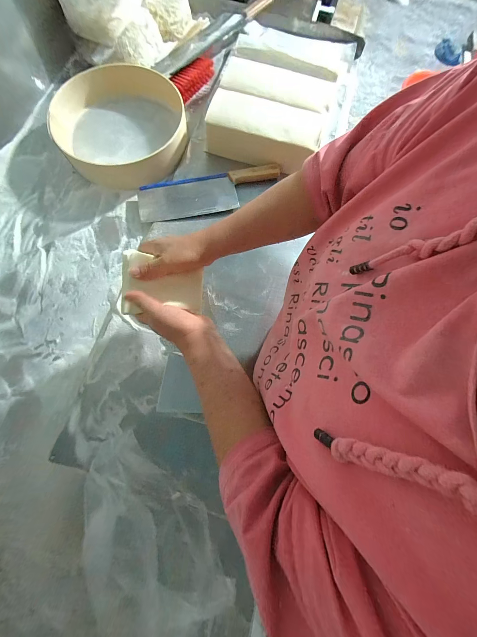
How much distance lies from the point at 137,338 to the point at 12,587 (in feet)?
1.296

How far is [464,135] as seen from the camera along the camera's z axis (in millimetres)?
153

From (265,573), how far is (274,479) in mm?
61

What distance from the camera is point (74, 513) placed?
0.455m

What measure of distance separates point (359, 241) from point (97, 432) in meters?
0.491

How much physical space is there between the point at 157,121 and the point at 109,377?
616 mm

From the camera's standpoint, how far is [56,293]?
51.7 cm

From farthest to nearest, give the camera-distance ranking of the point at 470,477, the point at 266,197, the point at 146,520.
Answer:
the point at 146,520
the point at 266,197
the point at 470,477

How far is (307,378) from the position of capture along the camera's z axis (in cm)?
23.9

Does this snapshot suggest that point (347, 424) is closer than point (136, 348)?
Yes

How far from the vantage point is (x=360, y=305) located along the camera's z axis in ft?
0.634

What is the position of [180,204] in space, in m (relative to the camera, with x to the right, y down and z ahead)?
(-0.128, -0.255, 0.543)

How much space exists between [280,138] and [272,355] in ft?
1.478

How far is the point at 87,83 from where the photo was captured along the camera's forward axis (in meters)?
0.543

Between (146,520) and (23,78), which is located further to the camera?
(23,78)

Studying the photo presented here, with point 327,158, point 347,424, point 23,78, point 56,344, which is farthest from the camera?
point 23,78

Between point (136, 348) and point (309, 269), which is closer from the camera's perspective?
point (309, 269)

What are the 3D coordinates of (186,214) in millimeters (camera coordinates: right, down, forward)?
(-113, -229, 538)

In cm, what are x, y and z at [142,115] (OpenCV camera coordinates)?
(-24.1, -51.3, 59.5)

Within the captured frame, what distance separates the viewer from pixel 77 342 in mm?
503

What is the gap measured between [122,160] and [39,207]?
8.35 inches

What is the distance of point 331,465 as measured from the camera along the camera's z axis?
0.607ft

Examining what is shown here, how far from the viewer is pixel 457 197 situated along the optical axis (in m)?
0.154
